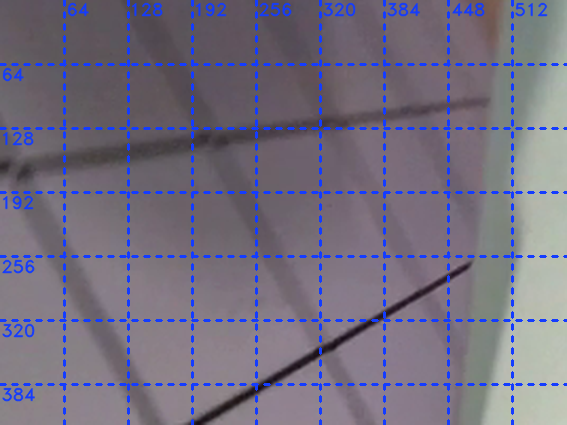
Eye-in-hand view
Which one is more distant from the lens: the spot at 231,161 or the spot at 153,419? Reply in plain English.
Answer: Depth comparison of the spot at 231,161 and the spot at 153,419: the farther is the spot at 231,161.
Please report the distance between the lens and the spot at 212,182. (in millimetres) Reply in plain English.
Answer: The camera is separated from the spot at 212,182 by 354 mm.
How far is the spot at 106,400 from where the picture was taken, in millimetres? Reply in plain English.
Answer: From the lens, the spot at 106,400 is about 265 mm away.
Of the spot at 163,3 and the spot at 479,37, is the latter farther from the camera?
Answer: yes
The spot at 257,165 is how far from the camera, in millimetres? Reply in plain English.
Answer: The z-distance from the camera to the spot at 257,165 is 381 mm.
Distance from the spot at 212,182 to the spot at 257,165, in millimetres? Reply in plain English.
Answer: distance from the spot at 257,165 to the spot at 212,182 is roughly 33 mm
